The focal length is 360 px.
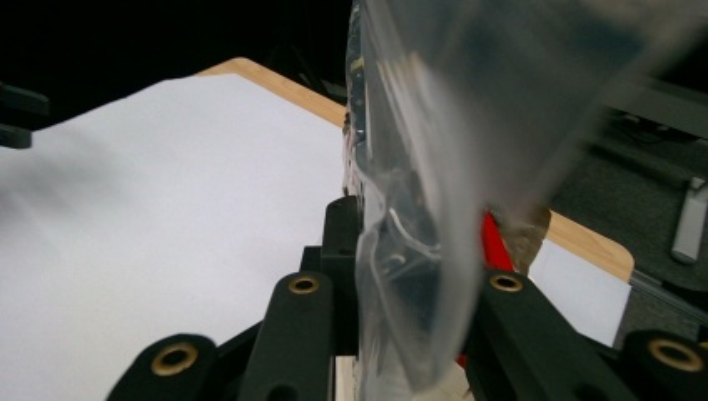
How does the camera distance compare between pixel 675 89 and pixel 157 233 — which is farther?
pixel 675 89

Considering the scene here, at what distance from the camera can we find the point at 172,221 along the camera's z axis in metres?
0.445

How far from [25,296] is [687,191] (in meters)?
2.060

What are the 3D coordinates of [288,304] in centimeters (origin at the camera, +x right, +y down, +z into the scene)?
(-1.2, 1.9, 6.8)

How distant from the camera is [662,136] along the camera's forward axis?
5.772ft

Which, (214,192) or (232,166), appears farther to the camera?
(232,166)

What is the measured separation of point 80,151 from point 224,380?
60.1 centimetres

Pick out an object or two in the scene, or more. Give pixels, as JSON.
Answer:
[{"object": "film", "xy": [418, 251]}]

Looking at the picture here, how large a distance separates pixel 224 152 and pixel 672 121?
168.4cm

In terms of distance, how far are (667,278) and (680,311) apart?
0.465 feet

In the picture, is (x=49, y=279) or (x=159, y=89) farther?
(x=159, y=89)

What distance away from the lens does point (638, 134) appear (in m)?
1.806

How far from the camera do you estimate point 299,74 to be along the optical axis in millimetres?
1763

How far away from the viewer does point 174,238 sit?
429 millimetres

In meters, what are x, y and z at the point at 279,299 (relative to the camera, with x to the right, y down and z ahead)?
(-0.014, 0.019, 0.070)

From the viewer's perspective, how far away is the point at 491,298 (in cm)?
7.0

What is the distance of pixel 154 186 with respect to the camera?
1.583 ft

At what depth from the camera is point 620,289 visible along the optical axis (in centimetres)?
40.8
